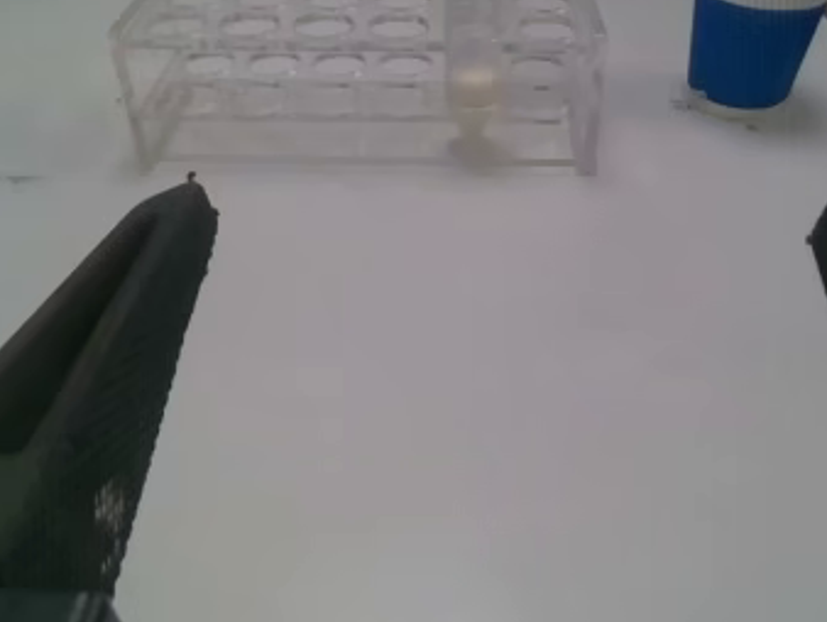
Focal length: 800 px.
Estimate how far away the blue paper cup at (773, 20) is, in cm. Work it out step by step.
Actual size ≈ 6.3 cm
Endpoints: (695, 15), (817, 24)
Size in pixels = sqrt((817 - 695)^2 + (24 - 15)^2) = 122 px
Depth = focal length * actual size / size in pixels = 800 * 6.3 / 122 = 41.3 cm
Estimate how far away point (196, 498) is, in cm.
26.6
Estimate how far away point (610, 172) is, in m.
0.414
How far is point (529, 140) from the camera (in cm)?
42.2
